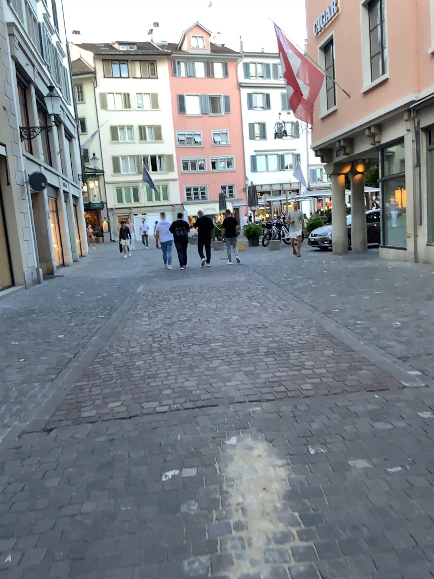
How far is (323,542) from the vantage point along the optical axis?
183 cm

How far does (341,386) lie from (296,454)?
110cm

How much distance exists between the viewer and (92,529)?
6.78ft

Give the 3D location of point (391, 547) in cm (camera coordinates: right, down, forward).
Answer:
(65, 98, 178)

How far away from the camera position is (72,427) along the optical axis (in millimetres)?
3217

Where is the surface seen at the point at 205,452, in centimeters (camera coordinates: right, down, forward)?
(-6, 93, 264)

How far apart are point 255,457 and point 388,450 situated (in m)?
0.69

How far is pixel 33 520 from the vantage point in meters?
2.19

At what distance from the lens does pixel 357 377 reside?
3.67 meters

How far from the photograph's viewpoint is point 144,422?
314cm

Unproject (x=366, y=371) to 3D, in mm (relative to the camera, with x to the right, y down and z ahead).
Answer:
(1189, 695, 3816)

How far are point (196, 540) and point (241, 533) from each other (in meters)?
0.18

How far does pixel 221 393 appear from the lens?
357 centimetres

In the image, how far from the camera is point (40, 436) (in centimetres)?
314

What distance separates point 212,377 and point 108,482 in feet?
5.29

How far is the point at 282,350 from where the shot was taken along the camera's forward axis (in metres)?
4.60
